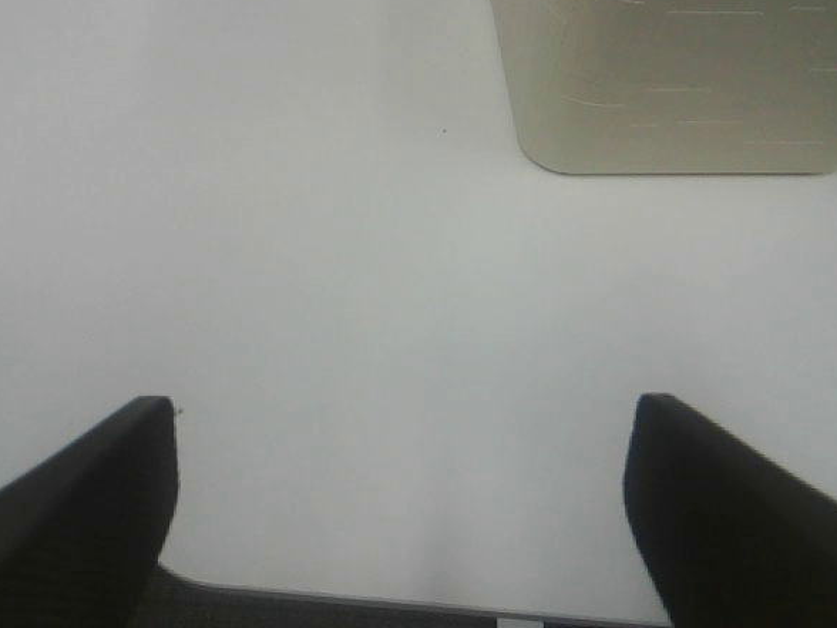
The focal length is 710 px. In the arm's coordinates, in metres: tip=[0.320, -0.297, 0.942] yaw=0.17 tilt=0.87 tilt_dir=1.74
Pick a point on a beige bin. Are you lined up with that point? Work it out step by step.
Beige bin: at (672, 73)
Going straight down, the gripper lands at: (384, 572)
Gap right in the image ≈ 0.128 m
Gap up in the image ≈ 0.202 m
Image right, in the arm's axes = (cos(yaw), sin(yaw)) = (cos(0.17), sin(0.17)) = (0.986, 0.169)
Image up, in the arm's axes = (-sin(yaw), cos(yaw)) = (-0.169, 0.986)
Move = gap right * image right + gap up * image up = 0.128 * (0.986, 0.169) + 0.202 * (-0.169, 0.986) = (0.092, 0.221) m
Target = tip + move = (0.320, -0.297) + (0.092, 0.221) = (0.412, -0.076) m
Length of the move = sqrt(0.092^2 + 0.221^2) = 0.239 m
Lined up (within 0.02 m)? 0.239 >= 0.02, so no
